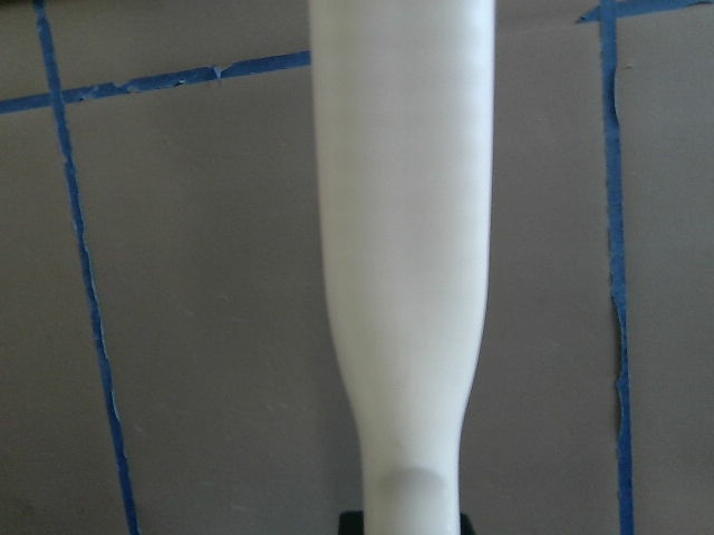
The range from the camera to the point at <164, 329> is 41.1 centimeters.
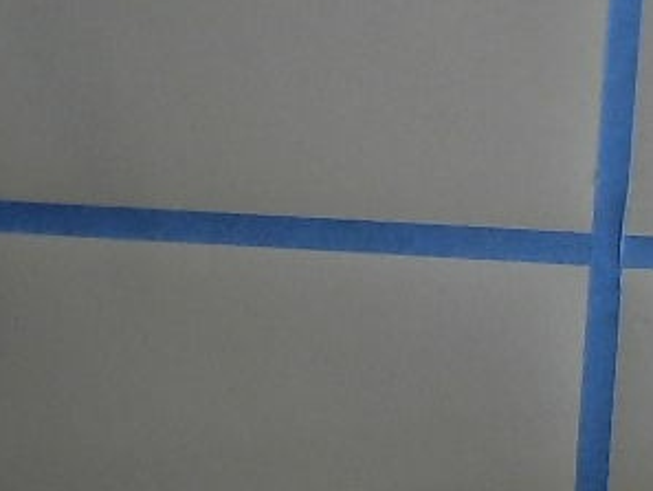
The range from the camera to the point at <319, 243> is 31.1 centimeters.
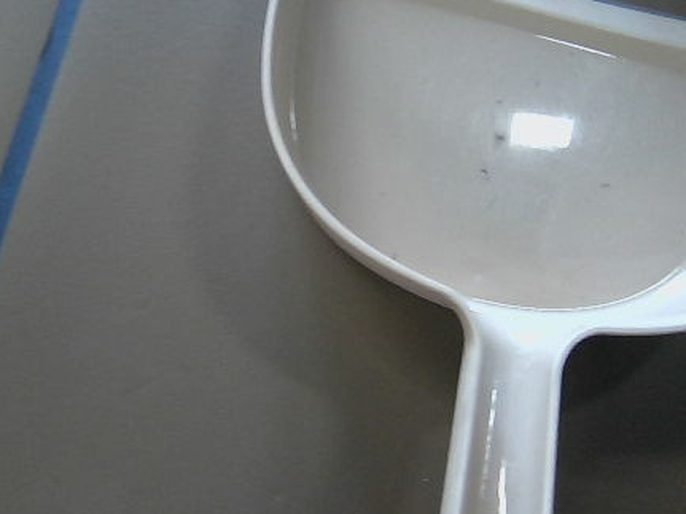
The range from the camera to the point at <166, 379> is 28.4 centimeters.
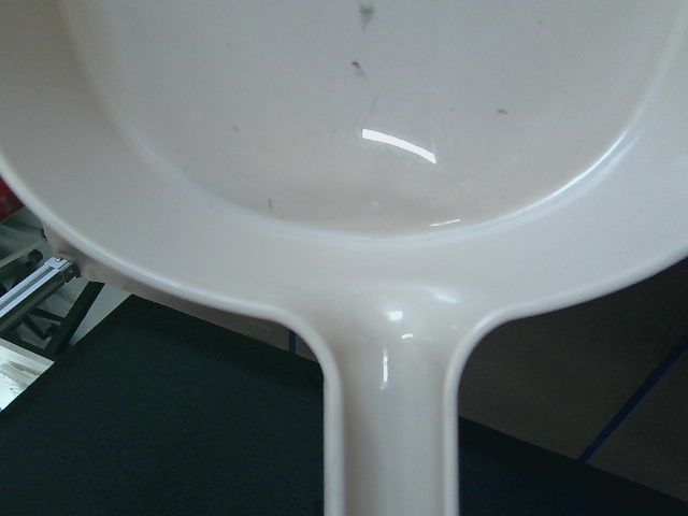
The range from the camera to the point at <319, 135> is 16.8 centimeters.
